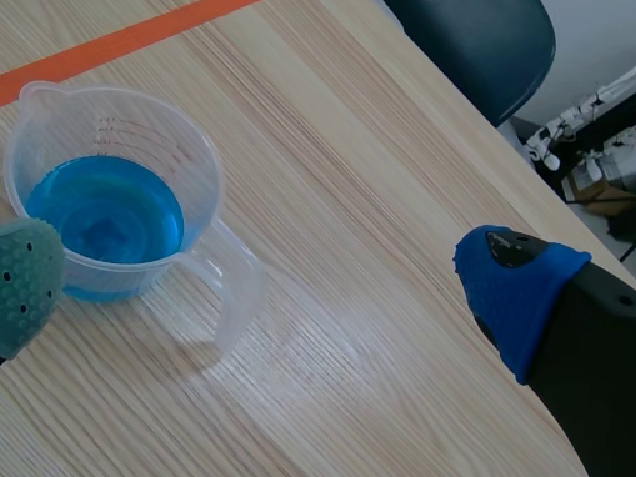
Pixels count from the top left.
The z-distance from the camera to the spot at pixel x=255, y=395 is 11 in.
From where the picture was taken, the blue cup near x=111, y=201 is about 11 in away.
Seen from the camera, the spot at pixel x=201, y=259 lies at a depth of 9 in.
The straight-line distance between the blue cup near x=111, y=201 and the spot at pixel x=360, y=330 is 7 in.
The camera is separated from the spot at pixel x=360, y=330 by 13 in.
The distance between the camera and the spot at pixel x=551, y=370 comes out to 4 in.
